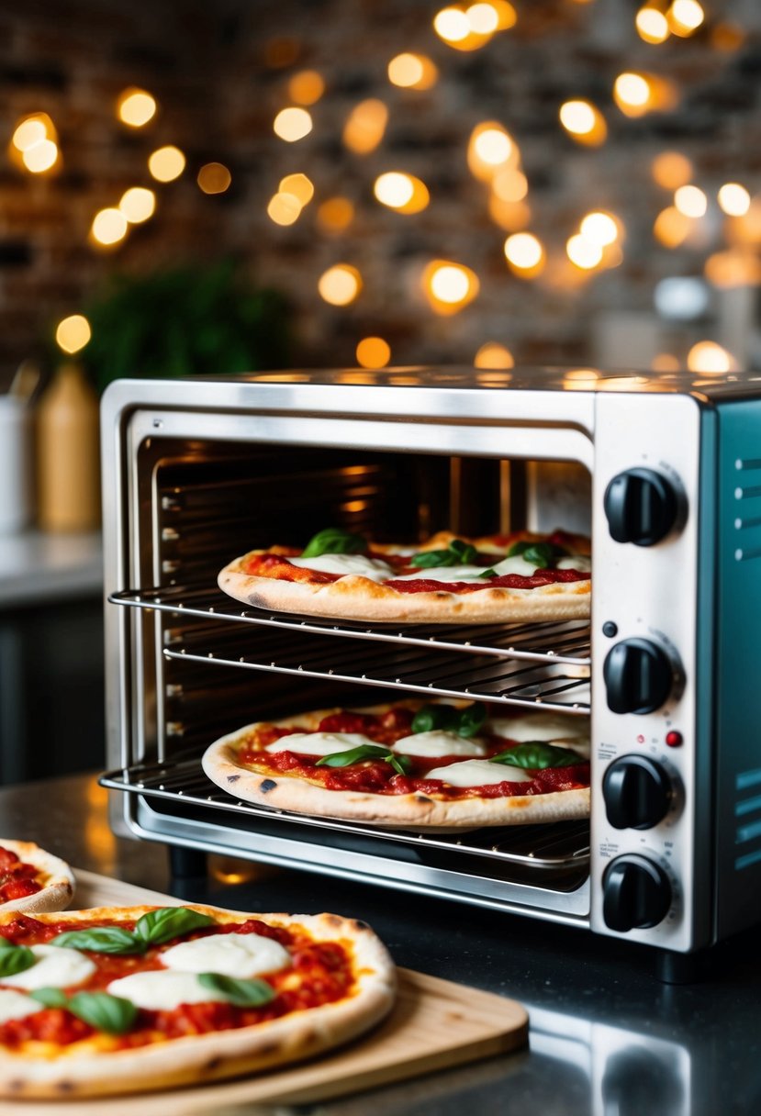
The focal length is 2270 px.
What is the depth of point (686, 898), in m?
1.375
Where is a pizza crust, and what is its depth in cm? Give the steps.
Position in the image: (372, 802)
Edge pixels: (201, 763), (586, 816)
Span in pixels = √((586 − 201)² + (816 − 763)²) = 389 px
Actual span ≈ 25.4 cm
Depth = focal length × actual span / span in pixels = 2270 × 25.4 / 389 = 148.2 cm
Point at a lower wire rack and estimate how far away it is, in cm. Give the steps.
Position in the image: (477, 842)
Edge pixels: (103, 778), (588, 858)
Span in pixels = √((588 − 103)² + (858 − 778)²) = 492 px
Actual span ≈ 33.4 cm
Depth = focal length × actual span / span in pixels = 2270 × 33.4 / 492 = 154.1 cm
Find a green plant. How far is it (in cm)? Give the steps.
Position in the image: (184, 326)
Edge pixels: (93, 330), (287, 319)
Span in pixels = √((287 − 93)² + (330 − 319)²) = 194 px
Actual span ≈ 29.1 cm
Depth = focal length × actual span / span in pixels = 2270 × 29.1 / 194 = 340.5 cm
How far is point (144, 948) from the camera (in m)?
1.376
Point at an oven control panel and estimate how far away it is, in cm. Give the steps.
Position in the image: (645, 670)
Edge pixels: (645, 397), (645, 942)
Span in pixels = 942 − 397 = 545 px
Actual span ≈ 32.9 cm
Depth = focal length × actual span / span in pixels = 2270 × 32.9 / 545 = 137.0 cm
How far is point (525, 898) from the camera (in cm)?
144.1
